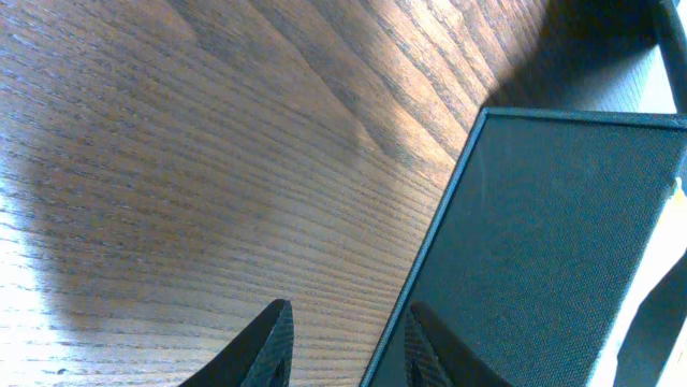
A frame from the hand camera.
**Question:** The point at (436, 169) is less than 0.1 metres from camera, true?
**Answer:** no

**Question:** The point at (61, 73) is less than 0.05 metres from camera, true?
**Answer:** no

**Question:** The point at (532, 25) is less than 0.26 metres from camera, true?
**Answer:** yes

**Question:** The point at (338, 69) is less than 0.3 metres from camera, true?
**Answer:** yes

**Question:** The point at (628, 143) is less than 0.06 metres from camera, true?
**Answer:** no

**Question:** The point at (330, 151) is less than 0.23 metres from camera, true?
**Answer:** yes

